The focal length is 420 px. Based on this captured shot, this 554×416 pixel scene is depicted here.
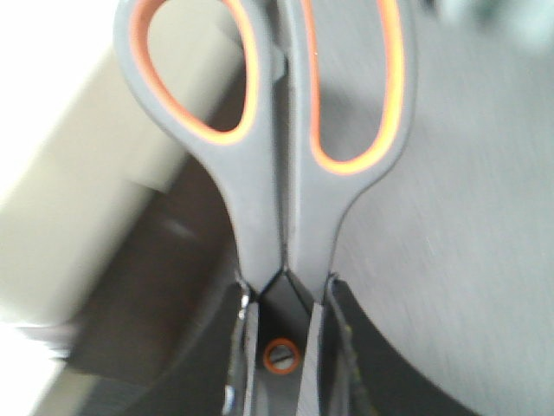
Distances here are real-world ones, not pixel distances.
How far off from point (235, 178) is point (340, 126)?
0.388 meters

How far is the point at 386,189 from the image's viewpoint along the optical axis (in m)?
0.449

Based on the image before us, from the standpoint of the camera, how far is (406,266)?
0.409 meters

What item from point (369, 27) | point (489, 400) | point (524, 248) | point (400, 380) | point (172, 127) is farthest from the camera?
point (369, 27)

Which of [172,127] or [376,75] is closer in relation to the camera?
[172,127]

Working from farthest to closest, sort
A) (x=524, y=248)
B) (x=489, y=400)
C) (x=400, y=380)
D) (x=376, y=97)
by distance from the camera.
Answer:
1. (x=376, y=97)
2. (x=524, y=248)
3. (x=489, y=400)
4. (x=400, y=380)

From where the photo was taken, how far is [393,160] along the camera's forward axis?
0.388ft

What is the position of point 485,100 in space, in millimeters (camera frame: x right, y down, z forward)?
(246, -118, 512)

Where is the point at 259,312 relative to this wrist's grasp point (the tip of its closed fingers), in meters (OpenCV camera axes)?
(-0.007, 0.000, 0.000)

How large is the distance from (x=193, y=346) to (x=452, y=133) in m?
0.471

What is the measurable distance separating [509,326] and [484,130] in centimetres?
22.3

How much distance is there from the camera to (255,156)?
0.369 feet

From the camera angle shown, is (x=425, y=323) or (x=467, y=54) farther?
(x=467, y=54)

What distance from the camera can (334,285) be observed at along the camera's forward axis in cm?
10.9

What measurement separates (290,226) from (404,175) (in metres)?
0.368

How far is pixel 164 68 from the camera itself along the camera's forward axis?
0.619 ft

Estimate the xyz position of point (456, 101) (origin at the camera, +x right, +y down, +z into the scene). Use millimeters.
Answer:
(210, -116, 509)

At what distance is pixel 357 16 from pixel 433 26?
10.0cm

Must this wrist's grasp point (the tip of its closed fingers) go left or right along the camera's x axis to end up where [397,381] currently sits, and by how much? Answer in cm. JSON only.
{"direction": "right", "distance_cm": 1.8}

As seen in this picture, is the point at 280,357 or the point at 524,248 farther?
the point at 524,248

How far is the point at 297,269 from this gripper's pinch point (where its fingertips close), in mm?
13

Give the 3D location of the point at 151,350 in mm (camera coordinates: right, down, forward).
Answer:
(-85, 100, 281)

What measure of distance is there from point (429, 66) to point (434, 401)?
53.2 centimetres

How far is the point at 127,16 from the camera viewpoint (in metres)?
0.107

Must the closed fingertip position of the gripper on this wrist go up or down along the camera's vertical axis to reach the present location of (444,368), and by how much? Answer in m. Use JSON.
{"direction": "down", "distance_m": 0.113}

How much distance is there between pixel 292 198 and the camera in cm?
11.6

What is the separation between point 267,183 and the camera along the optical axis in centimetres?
11.4
